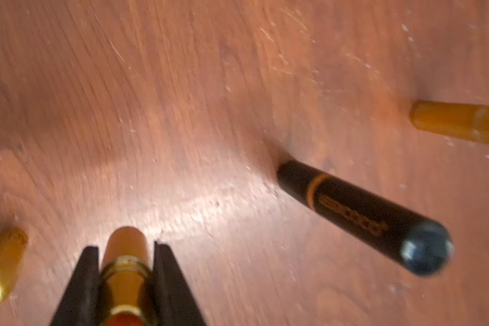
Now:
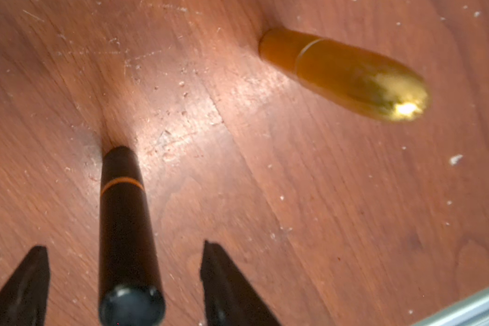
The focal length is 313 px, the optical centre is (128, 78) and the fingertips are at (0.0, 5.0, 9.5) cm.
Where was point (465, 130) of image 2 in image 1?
out of view
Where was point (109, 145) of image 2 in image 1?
[286, 158]
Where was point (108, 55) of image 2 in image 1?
[308, 81]
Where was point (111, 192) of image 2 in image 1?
[326, 181]
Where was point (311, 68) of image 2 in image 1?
out of view
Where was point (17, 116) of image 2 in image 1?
[226, 108]
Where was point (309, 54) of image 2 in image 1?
[488, 113]
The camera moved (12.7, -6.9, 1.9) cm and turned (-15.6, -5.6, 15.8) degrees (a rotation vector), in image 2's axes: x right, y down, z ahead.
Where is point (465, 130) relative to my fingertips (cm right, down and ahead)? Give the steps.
In image 1: out of view, so can't triangulate
Depth: about 17.4 cm
Right of the camera: about 18.8 cm
Down from the camera: about 2.7 cm
Offset = (right, down, depth) - fingertips = (18.8, 2.7, 17.4) - (0.0, 5.0, 9.5) = (18.8, -2.3, 7.9) cm
Between the fingers? no
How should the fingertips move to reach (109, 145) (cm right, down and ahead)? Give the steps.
In image 1: (286, 158)
Lens distortion: small
Without the rotation = (286, 158) rotated by (15.6, 5.6, -15.8) degrees = (329, 22)
Shift in x = 329 - 109 = 220 px
Pixels from centre = 329 - 128 = 201 px
Depth = (focal length * move right - pixels from centre * move ahead) / shift = (313 * 12.7 - 201 * 1.9) / 220 = (3975.1 - 381.9) / 220 = 3593.2 / 220 = 16.3 cm
Right of the camera: about -1.0 cm
Down from the camera: about 3.3 cm
Offset = (right, down, depth) - fingertips = (-1.0, 3.3, 16.3) - (0.0, 5.0, 9.5) = (-1.0, -1.7, 6.8) cm
Between the fingers? no
